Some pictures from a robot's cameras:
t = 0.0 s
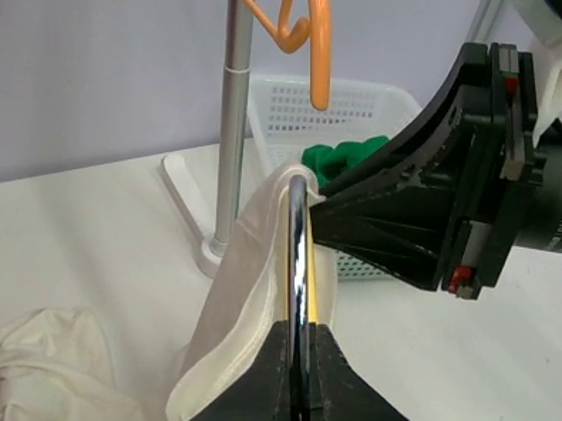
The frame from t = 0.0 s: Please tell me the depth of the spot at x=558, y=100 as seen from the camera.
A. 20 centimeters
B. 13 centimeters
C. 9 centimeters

A

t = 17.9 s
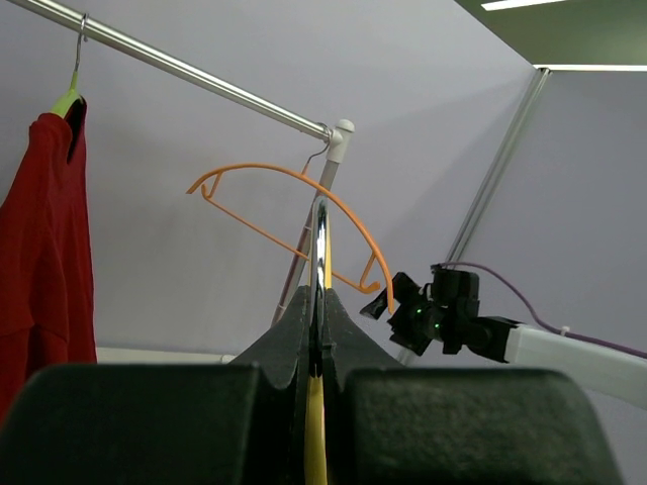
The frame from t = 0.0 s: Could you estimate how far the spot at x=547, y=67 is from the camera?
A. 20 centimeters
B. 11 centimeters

A

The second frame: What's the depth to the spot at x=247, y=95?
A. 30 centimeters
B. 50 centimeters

B

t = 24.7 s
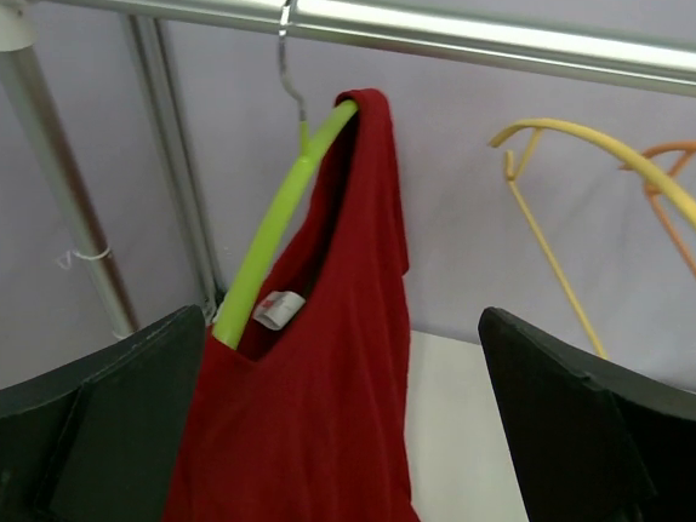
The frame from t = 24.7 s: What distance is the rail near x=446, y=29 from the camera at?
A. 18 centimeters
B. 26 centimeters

A

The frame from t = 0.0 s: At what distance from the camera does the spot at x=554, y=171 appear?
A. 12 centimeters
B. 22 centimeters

B

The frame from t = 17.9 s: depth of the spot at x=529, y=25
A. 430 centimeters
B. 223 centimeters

B

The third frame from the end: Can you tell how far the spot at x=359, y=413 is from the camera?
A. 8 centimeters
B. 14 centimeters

A

